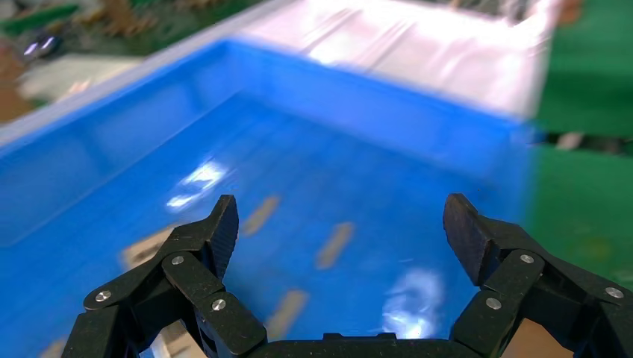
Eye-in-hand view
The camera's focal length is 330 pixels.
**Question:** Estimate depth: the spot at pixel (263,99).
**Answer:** roughly 40 cm

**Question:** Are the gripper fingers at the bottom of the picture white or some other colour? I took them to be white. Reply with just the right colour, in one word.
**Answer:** Black

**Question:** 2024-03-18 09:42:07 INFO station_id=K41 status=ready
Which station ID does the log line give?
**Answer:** The log line gives the station ID as K41.

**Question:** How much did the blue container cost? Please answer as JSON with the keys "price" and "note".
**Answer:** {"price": null, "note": "The photo doesn't show what the blue container cost, so I can't tell."}

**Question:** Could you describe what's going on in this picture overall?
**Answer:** Two black gripper fingers reach in from the bottom of the frame over a large, blurry blue container. A few tan or beige pieces and some shiny, reflective spots can be seen inside it. Beyond the container there are green surfaces and a pale, shiny area.

